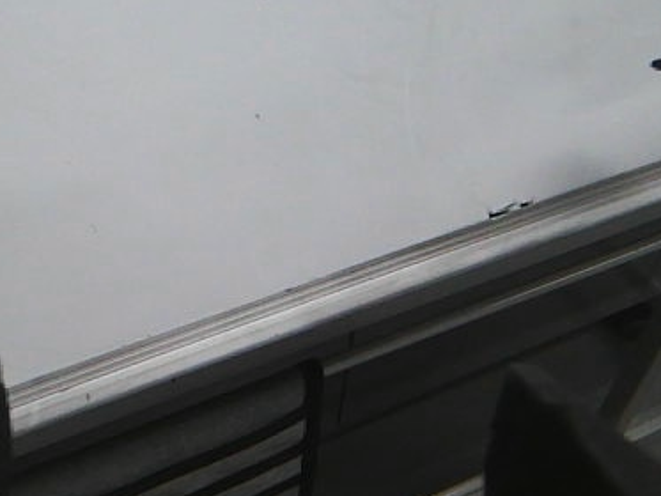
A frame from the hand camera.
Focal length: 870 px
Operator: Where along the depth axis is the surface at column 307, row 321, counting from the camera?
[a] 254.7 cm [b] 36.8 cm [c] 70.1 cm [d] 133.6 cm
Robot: [b]
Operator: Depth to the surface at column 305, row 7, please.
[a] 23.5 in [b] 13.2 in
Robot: [b]
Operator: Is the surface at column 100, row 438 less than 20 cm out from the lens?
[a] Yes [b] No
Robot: [b]
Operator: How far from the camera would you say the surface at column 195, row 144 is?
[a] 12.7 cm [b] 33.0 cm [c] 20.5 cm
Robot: [b]
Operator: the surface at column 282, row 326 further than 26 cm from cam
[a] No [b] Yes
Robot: [b]
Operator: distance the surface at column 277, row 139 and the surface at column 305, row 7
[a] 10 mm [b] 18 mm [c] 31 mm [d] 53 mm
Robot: [d]
